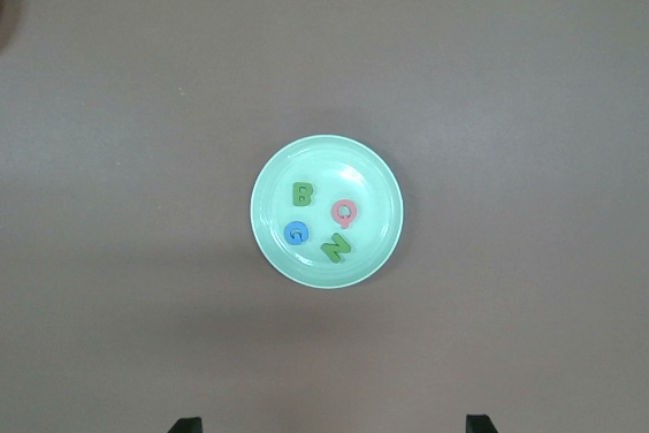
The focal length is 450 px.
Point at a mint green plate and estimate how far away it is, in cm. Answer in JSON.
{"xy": [327, 198], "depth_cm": 59.6}
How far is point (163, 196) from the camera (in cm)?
60.2
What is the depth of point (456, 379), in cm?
63.6
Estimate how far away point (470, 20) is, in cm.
55.4
